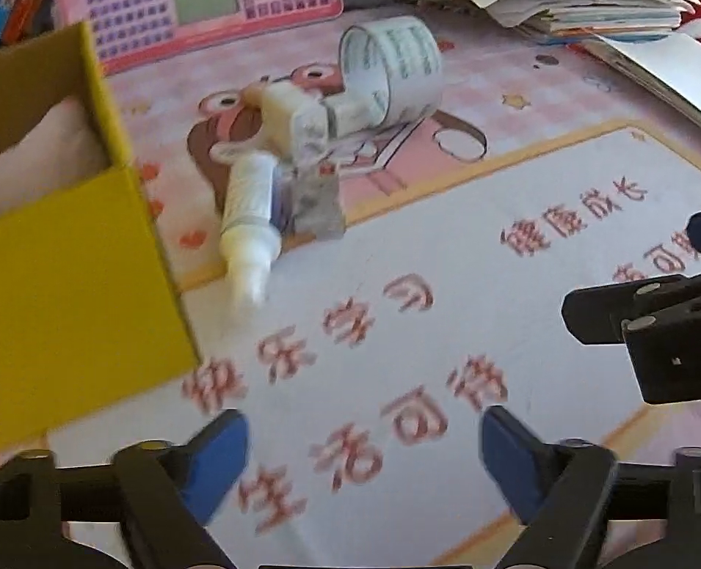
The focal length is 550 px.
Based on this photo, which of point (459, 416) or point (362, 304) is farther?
point (362, 304)

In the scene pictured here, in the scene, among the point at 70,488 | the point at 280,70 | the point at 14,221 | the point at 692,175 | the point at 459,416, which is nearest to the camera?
the point at 70,488

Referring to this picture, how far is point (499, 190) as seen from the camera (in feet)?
1.170

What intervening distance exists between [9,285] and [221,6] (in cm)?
47.2

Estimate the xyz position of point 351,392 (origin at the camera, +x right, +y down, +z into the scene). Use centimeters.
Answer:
(0.0, 5.0, 25.1)

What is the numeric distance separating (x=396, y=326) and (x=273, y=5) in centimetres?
45.0

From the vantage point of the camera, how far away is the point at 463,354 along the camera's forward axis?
26.6cm

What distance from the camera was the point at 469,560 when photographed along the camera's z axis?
7.68 inches

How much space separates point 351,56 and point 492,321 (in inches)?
9.56

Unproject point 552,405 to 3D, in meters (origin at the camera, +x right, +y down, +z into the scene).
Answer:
(0.095, 0.057, 0.243)

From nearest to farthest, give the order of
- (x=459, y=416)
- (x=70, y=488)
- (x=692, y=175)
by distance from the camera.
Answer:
1. (x=70, y=488)
2. (x=459, y=416)
3. (x=692, y=175)

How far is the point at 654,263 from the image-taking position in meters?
0.308

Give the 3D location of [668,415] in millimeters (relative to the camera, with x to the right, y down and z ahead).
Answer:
(157, 65, 235)

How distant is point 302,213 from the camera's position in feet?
1.043

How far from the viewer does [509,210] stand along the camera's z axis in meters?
0.342

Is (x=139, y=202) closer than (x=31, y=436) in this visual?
Yes

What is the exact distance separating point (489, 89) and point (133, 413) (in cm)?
39.8

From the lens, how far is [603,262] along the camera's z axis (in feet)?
1.014

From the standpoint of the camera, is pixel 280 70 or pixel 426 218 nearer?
pixel 426 218

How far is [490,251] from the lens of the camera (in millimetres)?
315

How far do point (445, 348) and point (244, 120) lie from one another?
265 mm

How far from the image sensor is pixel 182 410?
24.5 centimetres

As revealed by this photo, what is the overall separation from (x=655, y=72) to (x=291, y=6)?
1.304 feet
